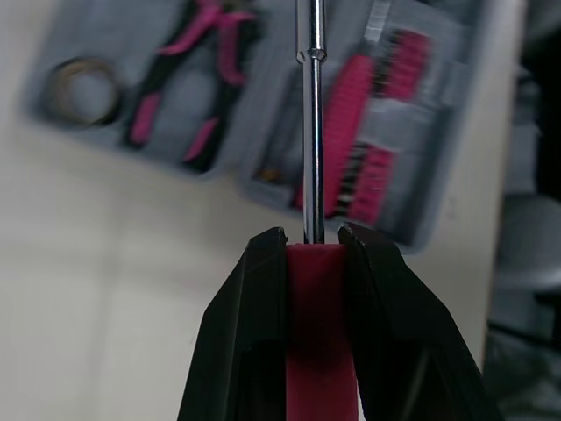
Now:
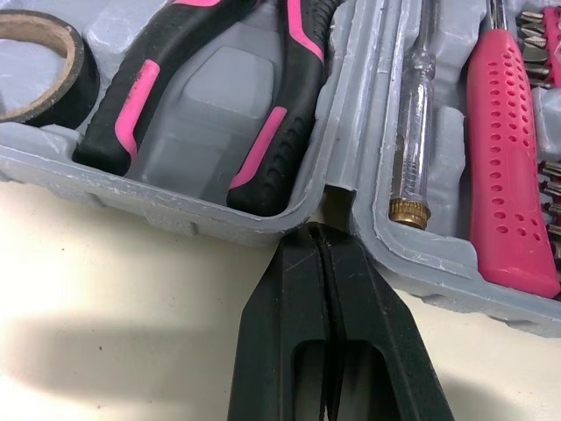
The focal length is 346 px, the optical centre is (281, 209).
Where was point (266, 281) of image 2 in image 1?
on the gripper
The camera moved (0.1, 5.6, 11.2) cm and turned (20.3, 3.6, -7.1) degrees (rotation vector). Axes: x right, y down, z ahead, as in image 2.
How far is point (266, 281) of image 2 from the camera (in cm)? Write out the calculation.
Same point in image 1: it moves with the camera, so can't triangulate
Depth ≈ 7.3 cm
